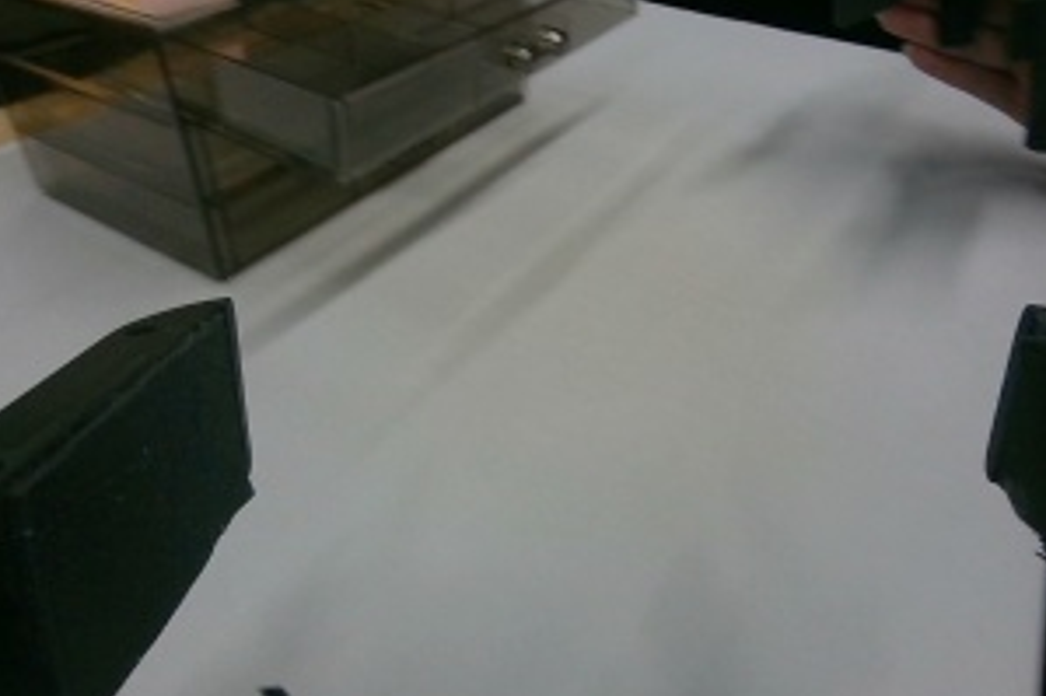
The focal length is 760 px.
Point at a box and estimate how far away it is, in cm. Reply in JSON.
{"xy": [166, 54], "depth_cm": 26.1}
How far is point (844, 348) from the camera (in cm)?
30.3
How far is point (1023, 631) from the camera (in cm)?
20.7
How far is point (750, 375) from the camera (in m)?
0.289
